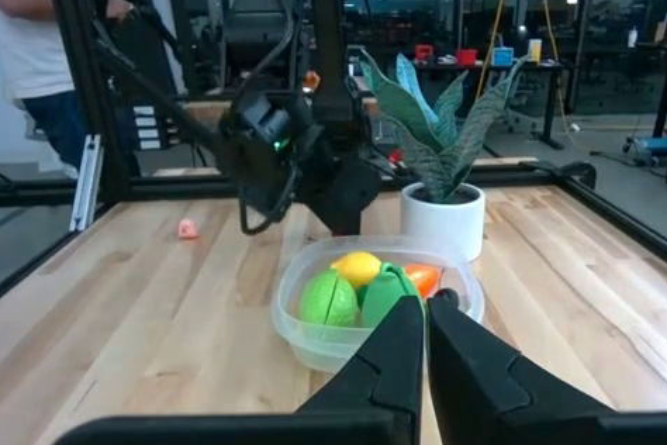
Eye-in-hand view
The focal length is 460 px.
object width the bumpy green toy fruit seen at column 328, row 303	1.8 inches
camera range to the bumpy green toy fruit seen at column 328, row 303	14.1 inches
